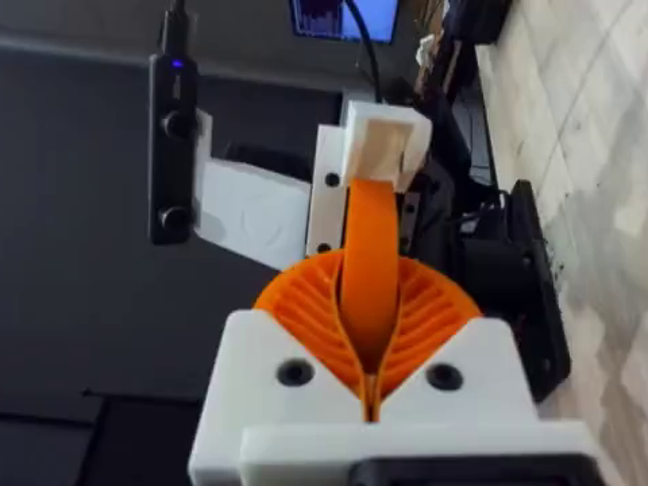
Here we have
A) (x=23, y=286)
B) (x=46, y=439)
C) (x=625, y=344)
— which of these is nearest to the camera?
(x=625, y=344)

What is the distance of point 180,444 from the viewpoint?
5.947 ft

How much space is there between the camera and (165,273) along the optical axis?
8.438 feet

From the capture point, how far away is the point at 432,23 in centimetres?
173.3

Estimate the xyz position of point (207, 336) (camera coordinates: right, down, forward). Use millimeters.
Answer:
(-554, 448, 2404)

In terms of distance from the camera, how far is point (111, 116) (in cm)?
310.6

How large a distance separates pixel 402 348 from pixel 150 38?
3569 mm

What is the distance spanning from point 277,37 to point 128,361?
2.114 meters

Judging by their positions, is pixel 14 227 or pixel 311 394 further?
pixel 14 227

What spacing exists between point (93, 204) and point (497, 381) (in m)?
2.981

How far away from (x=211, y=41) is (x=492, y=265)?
322.0 centimetres

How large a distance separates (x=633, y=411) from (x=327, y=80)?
3.374 metres

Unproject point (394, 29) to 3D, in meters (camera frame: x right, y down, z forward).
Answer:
(0.247, -0.746, 1.695)

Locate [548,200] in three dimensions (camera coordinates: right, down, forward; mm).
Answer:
(196, -37, 418)

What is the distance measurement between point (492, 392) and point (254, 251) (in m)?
0.230

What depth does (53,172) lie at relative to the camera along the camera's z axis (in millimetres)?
2888

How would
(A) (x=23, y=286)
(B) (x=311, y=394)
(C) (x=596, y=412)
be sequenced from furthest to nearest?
(A) (x=23, y=286) → (C) (x=596, y=412) → (B) (x=311, y=394)

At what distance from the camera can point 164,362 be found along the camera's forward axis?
2.341 m

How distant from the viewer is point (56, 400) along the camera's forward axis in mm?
2260

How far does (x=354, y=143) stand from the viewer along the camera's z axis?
0.738ft

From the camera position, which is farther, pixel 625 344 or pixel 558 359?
pixel 558 359

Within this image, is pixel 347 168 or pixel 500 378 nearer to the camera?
pixel 500 378

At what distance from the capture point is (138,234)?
8.819 ft
